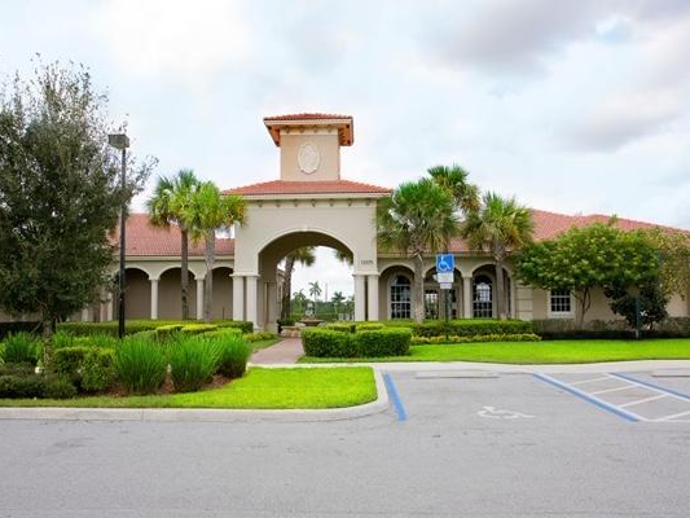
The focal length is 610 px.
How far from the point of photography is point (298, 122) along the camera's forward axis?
90.9ft

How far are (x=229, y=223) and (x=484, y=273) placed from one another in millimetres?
13035

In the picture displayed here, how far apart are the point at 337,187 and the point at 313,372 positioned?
13.7m

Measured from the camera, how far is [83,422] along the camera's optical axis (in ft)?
28.9

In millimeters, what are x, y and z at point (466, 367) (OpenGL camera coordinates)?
(3135, -2783, -15660)

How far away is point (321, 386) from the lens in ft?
37.6

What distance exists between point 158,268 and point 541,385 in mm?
22739

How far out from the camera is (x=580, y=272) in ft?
79.8

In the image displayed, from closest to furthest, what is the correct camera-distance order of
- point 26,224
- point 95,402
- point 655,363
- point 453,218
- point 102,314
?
point 95,402 → point 26,224 → point 655,363 → point 453,218 → point 102,314

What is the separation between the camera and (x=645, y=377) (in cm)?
1384

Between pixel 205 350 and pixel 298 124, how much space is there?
60.0 ft

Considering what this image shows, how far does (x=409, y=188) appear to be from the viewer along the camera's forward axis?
23.8m

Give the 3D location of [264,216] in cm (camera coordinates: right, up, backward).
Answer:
(-343, 180, -2640)

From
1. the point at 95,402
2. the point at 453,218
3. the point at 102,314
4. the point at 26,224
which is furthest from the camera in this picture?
the point at 102,314

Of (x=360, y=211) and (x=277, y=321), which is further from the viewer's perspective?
(x=277, y=321)

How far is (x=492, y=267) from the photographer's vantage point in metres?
30.2

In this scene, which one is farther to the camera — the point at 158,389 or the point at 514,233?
the point at 514,233

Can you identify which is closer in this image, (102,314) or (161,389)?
(161,389)

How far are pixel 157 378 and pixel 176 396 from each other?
70 centimetres

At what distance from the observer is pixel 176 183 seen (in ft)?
90.7

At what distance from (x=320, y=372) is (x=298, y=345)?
33.6ft

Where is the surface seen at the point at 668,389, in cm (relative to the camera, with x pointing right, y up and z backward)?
(642, -258, -1191)

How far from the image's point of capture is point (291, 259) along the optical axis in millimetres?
36298
